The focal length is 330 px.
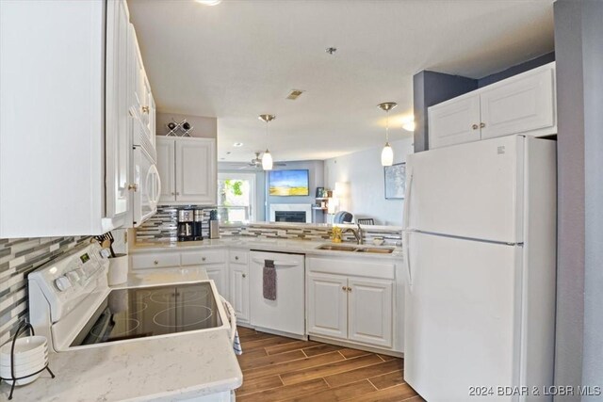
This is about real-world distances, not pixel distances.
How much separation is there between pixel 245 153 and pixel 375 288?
16.8 ft

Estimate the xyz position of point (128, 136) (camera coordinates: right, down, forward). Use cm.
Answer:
(-61, -23, 117)

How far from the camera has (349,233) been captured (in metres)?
3.40

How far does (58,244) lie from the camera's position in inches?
52.2

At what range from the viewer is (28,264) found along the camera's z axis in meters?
1.08

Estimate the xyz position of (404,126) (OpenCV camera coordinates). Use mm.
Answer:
(1338, -965, 4285)

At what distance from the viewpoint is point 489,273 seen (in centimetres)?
171

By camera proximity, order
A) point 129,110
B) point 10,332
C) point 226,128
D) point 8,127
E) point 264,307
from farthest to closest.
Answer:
1. point 226,128
2. point 264,307
3. point 129,110
4. point 10,332
5. point 8,127

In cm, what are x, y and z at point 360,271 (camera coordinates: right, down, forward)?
(50, 60, 282)

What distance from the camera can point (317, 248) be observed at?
3.16m

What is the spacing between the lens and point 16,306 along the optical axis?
101 centimetres

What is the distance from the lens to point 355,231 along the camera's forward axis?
10.8ft

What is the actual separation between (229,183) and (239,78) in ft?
22.6

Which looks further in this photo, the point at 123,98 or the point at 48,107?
the point at 123,98

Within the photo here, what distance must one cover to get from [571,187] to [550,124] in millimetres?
349

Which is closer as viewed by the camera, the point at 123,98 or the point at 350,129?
the point at 123,98

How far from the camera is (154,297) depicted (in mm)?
1687

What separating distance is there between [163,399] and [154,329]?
0.48 meters

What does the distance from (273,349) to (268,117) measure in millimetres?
2540

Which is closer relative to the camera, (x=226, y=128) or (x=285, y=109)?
(x=285, y=109)

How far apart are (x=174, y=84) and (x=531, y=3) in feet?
8.27

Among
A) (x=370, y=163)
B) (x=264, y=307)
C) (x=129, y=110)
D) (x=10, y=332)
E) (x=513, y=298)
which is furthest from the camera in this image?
(x=370, y=163)

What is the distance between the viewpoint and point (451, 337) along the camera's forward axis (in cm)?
192
